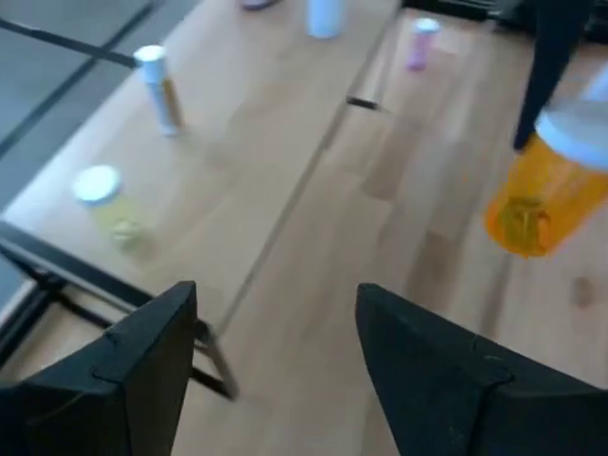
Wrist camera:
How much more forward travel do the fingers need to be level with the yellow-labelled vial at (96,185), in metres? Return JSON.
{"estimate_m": 0.138}
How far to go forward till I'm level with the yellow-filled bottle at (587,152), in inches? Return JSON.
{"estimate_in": 2.7}
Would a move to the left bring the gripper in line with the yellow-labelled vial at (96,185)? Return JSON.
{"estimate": true}
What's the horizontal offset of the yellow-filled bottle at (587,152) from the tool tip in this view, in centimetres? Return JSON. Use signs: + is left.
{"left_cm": -12.7}
